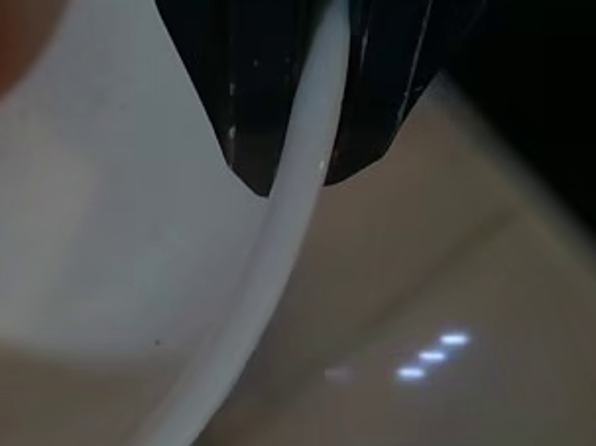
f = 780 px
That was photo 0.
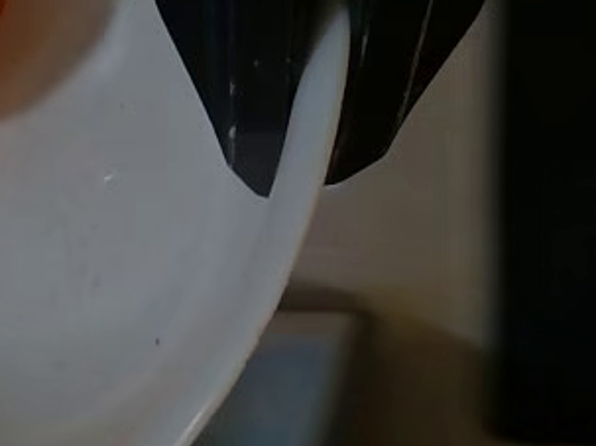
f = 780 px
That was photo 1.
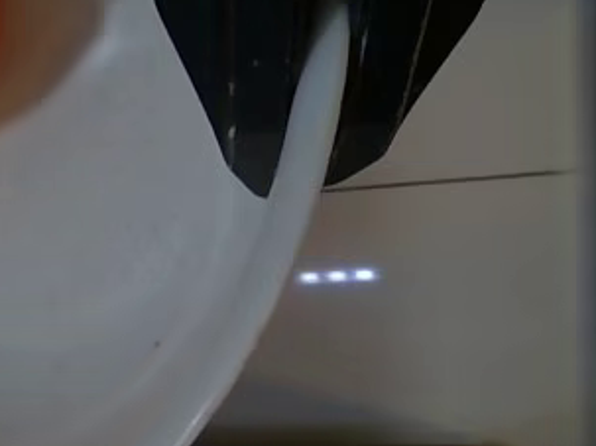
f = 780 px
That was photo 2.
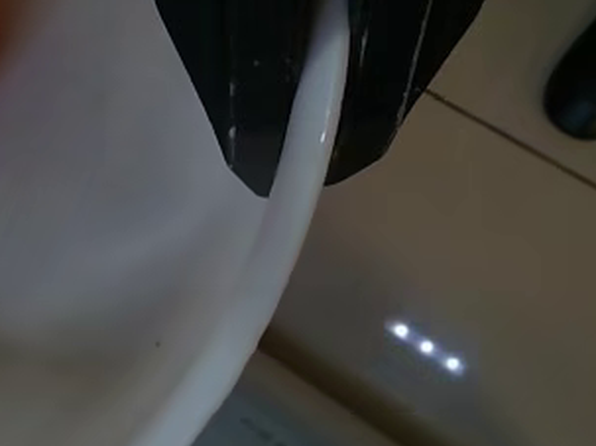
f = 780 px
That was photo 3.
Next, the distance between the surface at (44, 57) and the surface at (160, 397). 7.3 cm
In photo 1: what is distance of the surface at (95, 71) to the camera 13.3 cm
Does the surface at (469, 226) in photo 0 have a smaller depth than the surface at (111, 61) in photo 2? No
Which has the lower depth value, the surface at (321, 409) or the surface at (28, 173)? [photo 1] The surface at (28, 173)
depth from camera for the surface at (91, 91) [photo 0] 13.4 cm
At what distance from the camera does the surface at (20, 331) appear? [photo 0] 13.8 cm
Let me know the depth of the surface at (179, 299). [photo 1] 11.8 cm
